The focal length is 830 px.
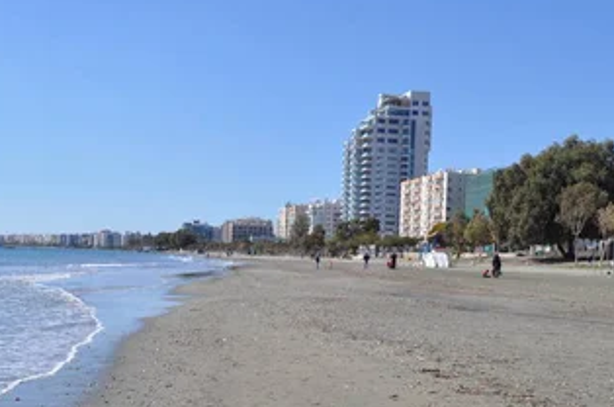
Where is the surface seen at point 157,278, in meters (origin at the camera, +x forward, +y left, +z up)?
(60.30, 10.90, -5.50)

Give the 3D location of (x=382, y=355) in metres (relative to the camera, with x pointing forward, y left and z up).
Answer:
(14.53, -1.32, -2.67)

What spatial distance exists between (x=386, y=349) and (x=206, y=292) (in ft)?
82.4

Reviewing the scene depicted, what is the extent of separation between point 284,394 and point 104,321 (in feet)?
45.8

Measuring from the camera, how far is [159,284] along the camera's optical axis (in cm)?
4994

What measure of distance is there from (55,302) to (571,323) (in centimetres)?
1941

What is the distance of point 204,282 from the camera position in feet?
173

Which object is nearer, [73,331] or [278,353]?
[278,353]

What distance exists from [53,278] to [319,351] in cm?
4602

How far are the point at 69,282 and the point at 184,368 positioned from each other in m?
40.4

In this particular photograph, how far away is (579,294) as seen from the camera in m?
35.4

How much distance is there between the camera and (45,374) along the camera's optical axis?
13.0m

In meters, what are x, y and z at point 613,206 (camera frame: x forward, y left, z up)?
(75.80, -27.55, -0.33)

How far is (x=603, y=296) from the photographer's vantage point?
33980 millimetres

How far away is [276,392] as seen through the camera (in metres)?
10.9

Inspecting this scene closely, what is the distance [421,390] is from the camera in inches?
425

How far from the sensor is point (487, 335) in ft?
59.2

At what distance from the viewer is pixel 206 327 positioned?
21.0 m

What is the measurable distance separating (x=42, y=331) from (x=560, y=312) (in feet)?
49.4
